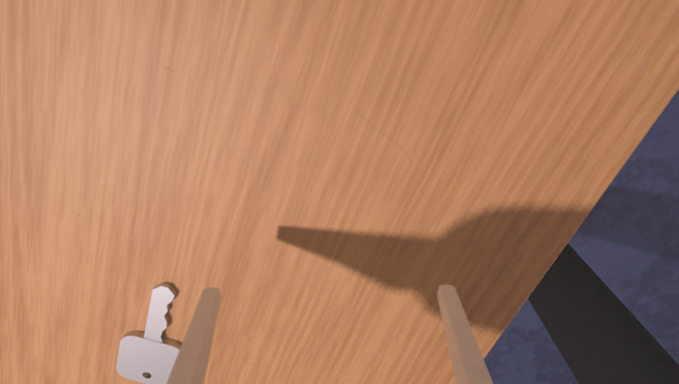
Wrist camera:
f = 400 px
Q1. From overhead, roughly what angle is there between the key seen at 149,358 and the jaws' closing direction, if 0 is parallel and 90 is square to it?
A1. 71°

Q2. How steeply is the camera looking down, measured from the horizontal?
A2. 65°

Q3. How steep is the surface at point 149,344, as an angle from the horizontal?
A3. 1°

